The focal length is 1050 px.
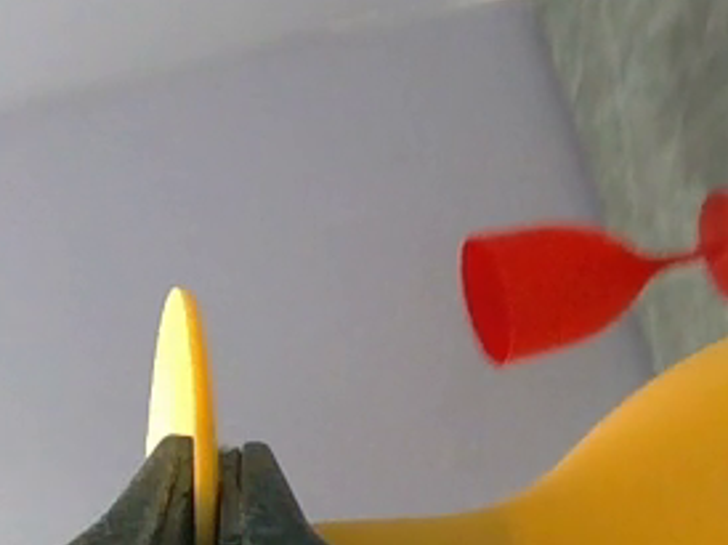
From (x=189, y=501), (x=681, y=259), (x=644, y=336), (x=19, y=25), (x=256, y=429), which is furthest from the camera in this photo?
(x=644, y=336)

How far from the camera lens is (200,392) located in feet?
0.447

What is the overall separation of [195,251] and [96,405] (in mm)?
150

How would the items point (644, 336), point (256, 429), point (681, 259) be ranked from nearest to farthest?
point (681, 259)
point (256, 429)
point (644, 336)

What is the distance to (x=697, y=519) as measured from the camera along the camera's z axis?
6.04 inches

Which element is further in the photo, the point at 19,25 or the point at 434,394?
the point at 434,394

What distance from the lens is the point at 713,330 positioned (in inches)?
28.82

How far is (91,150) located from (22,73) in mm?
84

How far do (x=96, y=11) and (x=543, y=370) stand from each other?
0.449 meters

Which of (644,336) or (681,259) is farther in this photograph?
(644,336)

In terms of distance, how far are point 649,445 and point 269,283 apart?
27.73 inches

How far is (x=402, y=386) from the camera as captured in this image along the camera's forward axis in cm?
84.5

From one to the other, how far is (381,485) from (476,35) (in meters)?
0.402

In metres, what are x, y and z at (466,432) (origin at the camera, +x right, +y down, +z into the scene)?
(0.080, 0.128, 0.841)

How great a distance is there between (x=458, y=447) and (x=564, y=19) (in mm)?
350

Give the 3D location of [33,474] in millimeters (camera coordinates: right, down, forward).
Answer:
(-259, 158, 791)

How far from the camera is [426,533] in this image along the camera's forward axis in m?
0.158

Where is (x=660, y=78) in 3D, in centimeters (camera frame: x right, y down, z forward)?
(19.7, -12.9, 73.1)

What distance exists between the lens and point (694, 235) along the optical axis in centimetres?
73.0

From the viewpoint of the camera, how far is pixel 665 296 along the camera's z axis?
0.792 m

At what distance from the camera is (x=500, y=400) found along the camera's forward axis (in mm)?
851

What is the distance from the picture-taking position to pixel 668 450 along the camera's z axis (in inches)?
6.34

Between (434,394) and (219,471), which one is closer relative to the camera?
(219,471)
